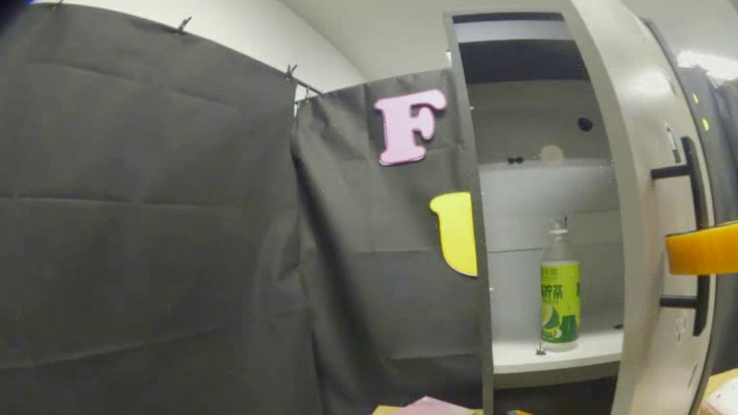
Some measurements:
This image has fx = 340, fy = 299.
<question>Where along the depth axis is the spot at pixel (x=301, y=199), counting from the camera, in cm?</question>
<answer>about 121.1 centimetres</answer>
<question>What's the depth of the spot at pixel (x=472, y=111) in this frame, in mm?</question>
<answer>about 732 millimetres</answer>
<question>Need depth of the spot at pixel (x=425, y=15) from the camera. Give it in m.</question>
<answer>about 2.118 metres</answer>
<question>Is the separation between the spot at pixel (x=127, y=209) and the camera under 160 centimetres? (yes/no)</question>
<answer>yes</answer>
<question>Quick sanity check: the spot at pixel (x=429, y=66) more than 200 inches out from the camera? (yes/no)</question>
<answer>no</answer>
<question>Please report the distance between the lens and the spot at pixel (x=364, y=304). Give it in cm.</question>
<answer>about 103.9 centimetres</answer>
